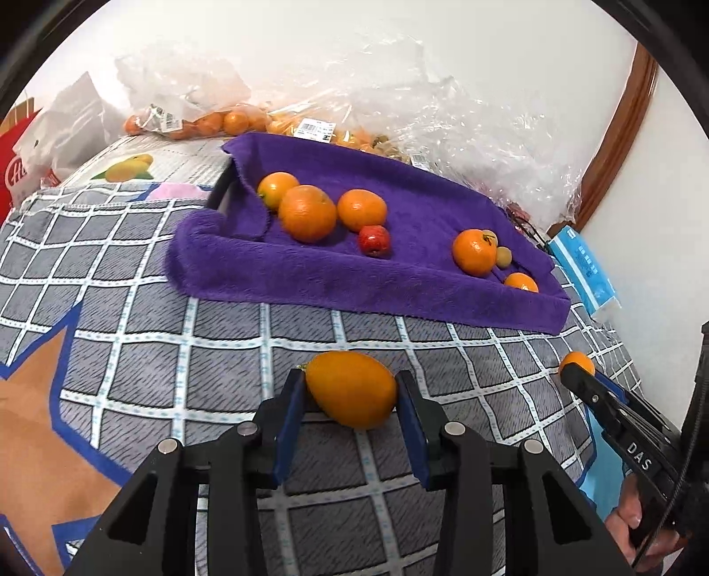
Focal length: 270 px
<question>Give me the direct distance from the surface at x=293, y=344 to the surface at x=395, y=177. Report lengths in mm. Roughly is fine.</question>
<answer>256 millimetres</answer>
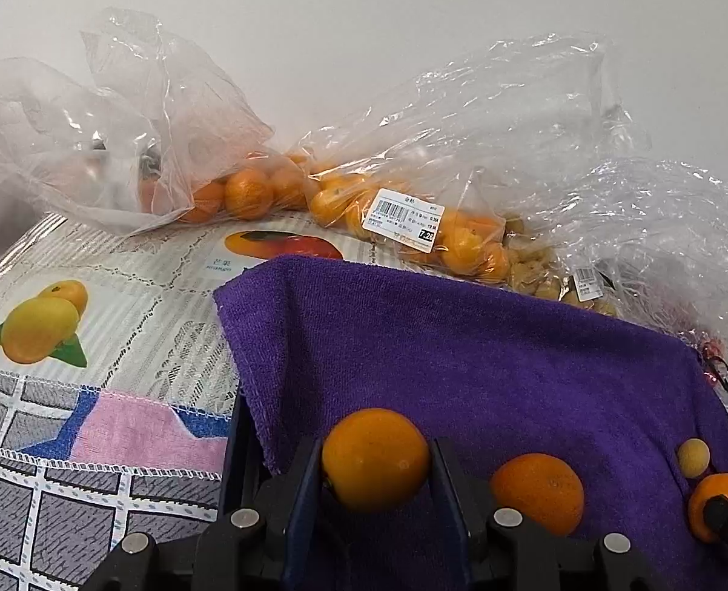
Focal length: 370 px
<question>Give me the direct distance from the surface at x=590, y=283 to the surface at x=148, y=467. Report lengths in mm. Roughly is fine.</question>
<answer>316 millimetres</answer>
